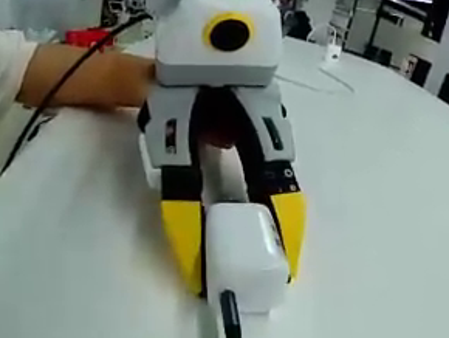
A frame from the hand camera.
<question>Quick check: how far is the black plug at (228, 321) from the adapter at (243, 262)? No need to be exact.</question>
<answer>1 inch</answer>
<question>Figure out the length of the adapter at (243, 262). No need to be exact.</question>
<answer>2 inches</answer>
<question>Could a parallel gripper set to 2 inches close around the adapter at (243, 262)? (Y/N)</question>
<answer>Y</answer>
